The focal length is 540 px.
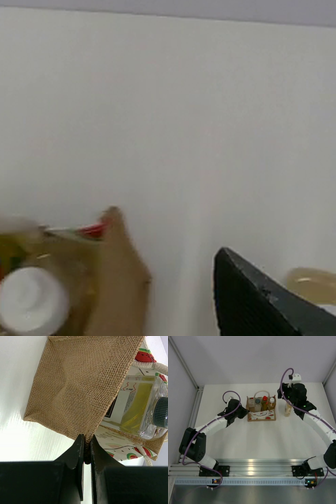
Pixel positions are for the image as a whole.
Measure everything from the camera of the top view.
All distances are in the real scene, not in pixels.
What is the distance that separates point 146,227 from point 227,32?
217 millimetres

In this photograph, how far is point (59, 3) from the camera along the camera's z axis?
550 mm

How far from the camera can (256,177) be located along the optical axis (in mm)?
459

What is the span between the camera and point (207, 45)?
1.729 ft

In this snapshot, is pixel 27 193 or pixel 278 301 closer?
pixel 278 301

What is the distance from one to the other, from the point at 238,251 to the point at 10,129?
0.238m

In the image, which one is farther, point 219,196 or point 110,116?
point 110,116

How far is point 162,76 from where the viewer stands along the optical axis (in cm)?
51.3

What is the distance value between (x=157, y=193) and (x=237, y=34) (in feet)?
0.607

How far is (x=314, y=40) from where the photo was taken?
521 millimetres

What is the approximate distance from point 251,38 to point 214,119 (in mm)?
97

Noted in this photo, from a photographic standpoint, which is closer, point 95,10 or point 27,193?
point 27,193

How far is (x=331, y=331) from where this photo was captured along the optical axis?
0.093 metres

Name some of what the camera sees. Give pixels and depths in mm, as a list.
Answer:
- white cap [32, 301]: 234 mm
- standing bottle [325, 292]: 259 mm

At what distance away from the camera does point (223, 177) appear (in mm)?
461

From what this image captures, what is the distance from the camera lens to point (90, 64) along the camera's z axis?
0.525 meters

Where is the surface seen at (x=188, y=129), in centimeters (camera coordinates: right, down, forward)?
(1.7, -3.4, 48.5)

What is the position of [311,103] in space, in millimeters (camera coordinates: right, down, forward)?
(125, -56, 489)
